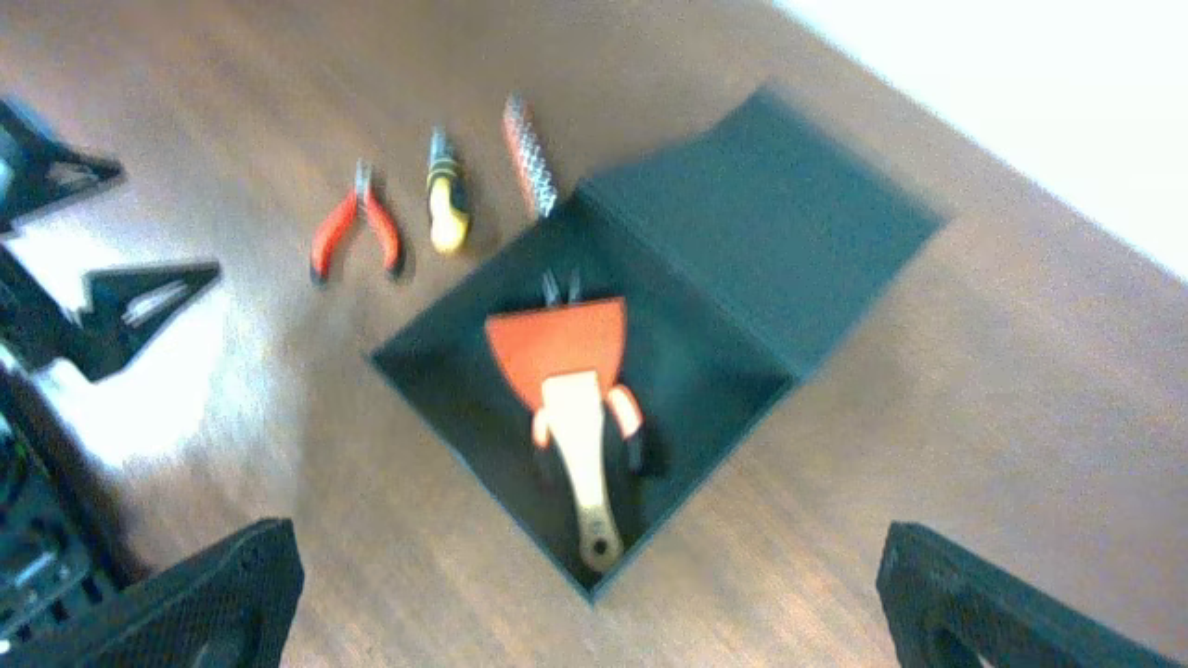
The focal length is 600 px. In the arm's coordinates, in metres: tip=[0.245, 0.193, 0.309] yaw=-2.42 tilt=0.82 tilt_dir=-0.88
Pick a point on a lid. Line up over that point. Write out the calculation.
Lid: pixel (776, 219)
Going straight down, the gripper lands at: (574, 572)
Offset right in the image ≈ 0.158 m
Offset up in the image ≈ 0.264 m
Image right, in the arm's axes = (cos(yaw), sin(yaw)) = (cos(-2.42), sin(-2.42)) = (-0.751, -0.661)
Image up, in the arm's axes = (-sin(yaw), cos(yaw)) = (0.661, -0.751)
Move = offset right * image right + offset up * image up = 0.158 * (-0.751, -0.661) + 0.264 * (0.661, -0.751) = (0.056, -0.303) m
Goal = tip + move = (0.245, 0.193) + (0.056, -0.303) = (0.301, -0.110) m
Distance to move = sqrt(0.056^2 + (-0.303)^2) = 0.308 m
Lined up before the move (within 0.02 m)? 0.308 >= 0.02, so no
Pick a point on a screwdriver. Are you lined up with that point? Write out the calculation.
Screwdriver: pixel (442, 184)
Going straight down, the gripper lands at: (574, 572)
Offset right in the image ≈ -0.110 m
Offset up in the image ≈ 0.288 m
Image right, in the arm's axes = (cos(yaw), sin(yaw)) = (cos(-2.42), sin(-2.42)) = (-0.751, -0.661)
Image up, in the arm's axes = (-sin(yaw), cos(yaw)) = (0.661, -0.751)
Move = offset right * image right + offset up * image up = -0.110 * (-0.751, -0.661) + 0.288 * (0.661, -0.751) = (0.273, -0.144) m
Goal = tip + move = (0.245, 0.193) + (0.273, -0.144) = (0.518, 0.049) m
Distance to move = sqrt(0.273^2 + (-0.144)^2) = 0.309 m
Lined up (within 0.02 m)? 0.309 >= 0.02, so no
